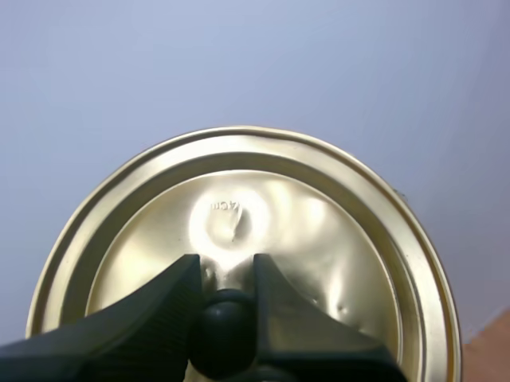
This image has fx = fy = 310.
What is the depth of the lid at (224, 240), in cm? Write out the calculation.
Real size: about 15.9 cm
Edges: (69, 222), (441, 266)
Apparent size = sqrt((441 - 69)^2 + (266 - 222)^2) = 375 px
Distance from the camera = focal length * real size / apparent size = 310 * 15.9 / 375 = 13.1 cm
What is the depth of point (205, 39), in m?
0.32
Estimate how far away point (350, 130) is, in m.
0.37
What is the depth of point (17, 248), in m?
0.34
